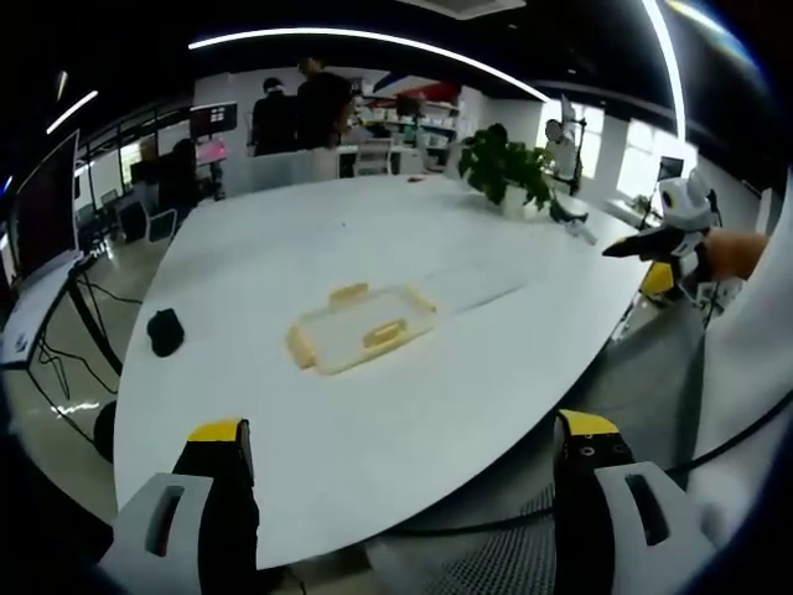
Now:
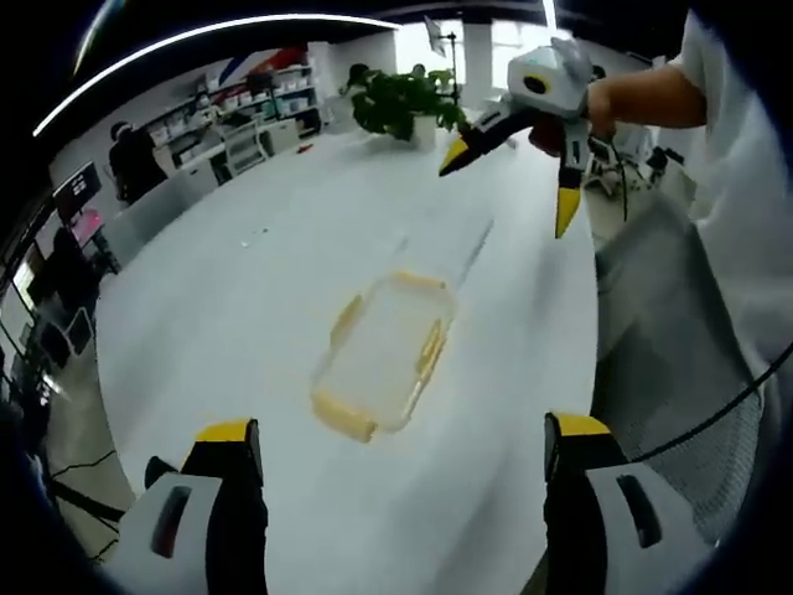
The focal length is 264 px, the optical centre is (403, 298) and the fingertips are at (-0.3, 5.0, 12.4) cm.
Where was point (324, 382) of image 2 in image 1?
[305, 323]
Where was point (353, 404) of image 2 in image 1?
[312, 344]
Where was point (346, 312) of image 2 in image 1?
[348, 290]
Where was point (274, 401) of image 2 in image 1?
[266, 318]
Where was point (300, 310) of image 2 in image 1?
[327, 280]
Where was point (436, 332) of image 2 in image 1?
[396, 327]
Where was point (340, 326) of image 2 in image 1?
[339, 296]
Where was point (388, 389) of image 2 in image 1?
[341, 348]
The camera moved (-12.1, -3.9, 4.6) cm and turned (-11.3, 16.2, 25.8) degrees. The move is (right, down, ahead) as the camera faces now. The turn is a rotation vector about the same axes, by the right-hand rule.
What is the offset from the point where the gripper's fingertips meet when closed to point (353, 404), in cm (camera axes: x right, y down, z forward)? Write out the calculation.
Same point in image 1: (312, 344)
Lens distortion: small
With the camera's turn undone = (312, 344) rotated by (11.3, -16.2, -25.8) degrees = (246, 352)
Disparity in x = 246 - 353 = -107 px
Pixels from centre = 246 - 403 = -157 px
Depth = (focal length * move right - pixels from centre * move ahead) / disparity = (264 * (-12.1) - (-157) * 4.6) / (-107) = (-3194.4 - (-722.2)) / (-107) = -2472.2 / (-107) = 23.1 cm
Right of the camera: about -4.7 cm
Down from the camera: about 9.9 cm
Offset = (right, down, depth) - fingertips = (-4.7, 9.9, 23.1) - (-0.3, 5.0, 12.4) = (-4.4, 4.9, 10.7) cm
If I closed now, would that point be between the fingertips? no
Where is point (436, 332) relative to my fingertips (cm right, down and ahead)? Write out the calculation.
Same point in image 1: (396, 327)
Lens distortion: small
With the camera's turn undone = (396, 327) rotated by (11.3, -16.2, -25.8) degrees = (324, 294)
Disparity in x = 324 - 436 = -112 px
Pixels from centre = 324 - 403 = -79 px
Depth = (focal length * move right - pixels from centre * move ahead) / disparity = (264 * (-12.1) - (-79) * 4.6) / (-112) = (-3194.4 - (-363.4)) / (-112) = -2831 / (-112) = 25.3 cm
Right of the camera = (x - centre x) * depth / focal length = (436 - 403) * 25.3 / 264 = 3.2 cm
Down from the camera = (y - centre y) * depth / focal length = (332 - 298) * 25.3 / 264 = 3.3 cm
Offset = (right, down, depth) - fingertips = (3.2, 3.3, 25.3) - (-0.3, 5.0, 12.4) = (3.5, -1.7, 12.9) cm
If I closed now, would that point be between the fingertips? no
